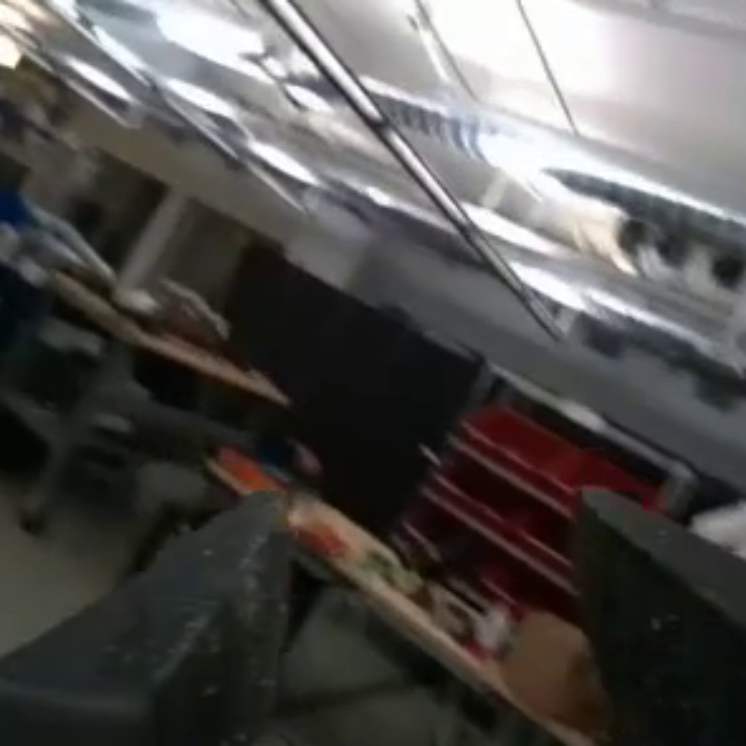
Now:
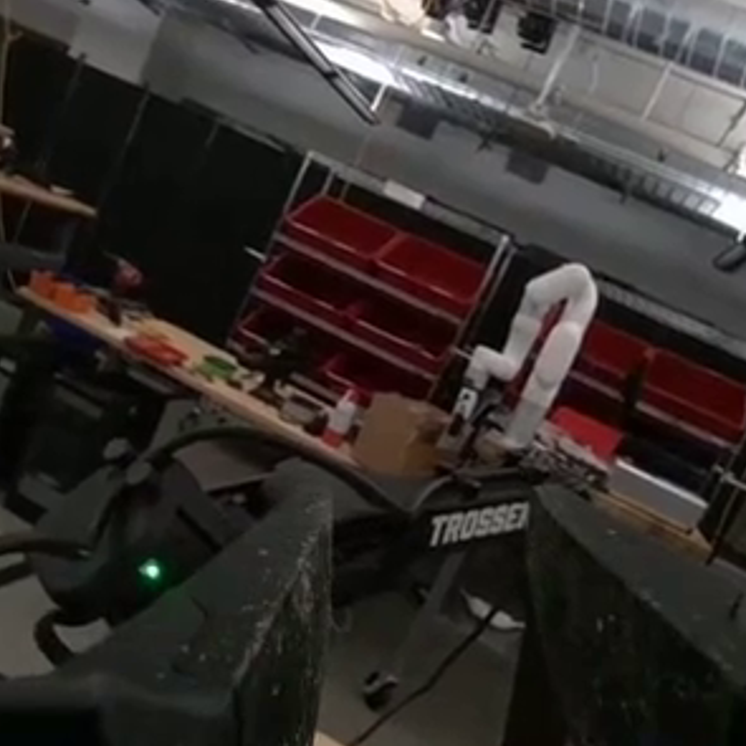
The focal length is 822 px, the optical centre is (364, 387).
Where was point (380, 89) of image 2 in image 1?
[569, 312]
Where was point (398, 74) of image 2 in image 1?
[588, 300]
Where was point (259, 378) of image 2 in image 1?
[416, 579]
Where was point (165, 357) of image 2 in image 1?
[328, 545]
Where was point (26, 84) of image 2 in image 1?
[246, 282]
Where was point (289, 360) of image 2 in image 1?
[448, 565]
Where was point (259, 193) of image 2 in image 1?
[438, 397]
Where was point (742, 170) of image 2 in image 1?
out of view
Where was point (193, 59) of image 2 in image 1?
[396, 271]
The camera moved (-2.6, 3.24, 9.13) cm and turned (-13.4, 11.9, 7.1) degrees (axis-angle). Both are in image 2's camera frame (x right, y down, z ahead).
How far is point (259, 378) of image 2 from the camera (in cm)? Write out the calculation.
In image 1: (416, 579)
Lens distortion: small
With the camera's turn undone = (416, 579) rotated by (13.4, -11.9, -7.1) degrees = (256, 387)
Disparity in y = 387 - 378 = 9 px, too small to triangulate
Depth by eye ≈ 336.3 cm
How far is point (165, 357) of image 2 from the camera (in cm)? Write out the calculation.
In image 1: (328, 545)
Lens distortion: small
With the camera's turn undone = (328, 545) rotated by (13.4, -11.9, -7.1) degrees = (163, 366)
Disparity in y = 366 - 357 = 9 px, too small to triangulate
Depth by eye ≈ 301.9 cm
